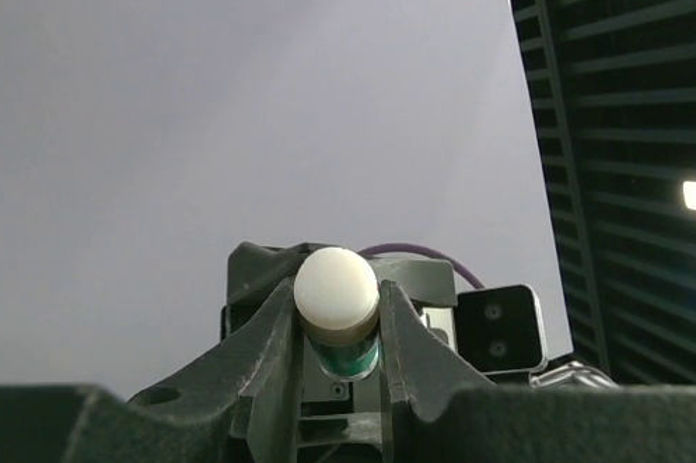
How broad is the small white cap at (x=336, y=284)?
[A] 2 centimetres
[B] 4 centimetres
Answer: A
